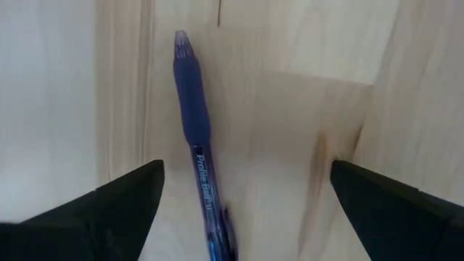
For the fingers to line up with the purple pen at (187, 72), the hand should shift 2.7 cm left.
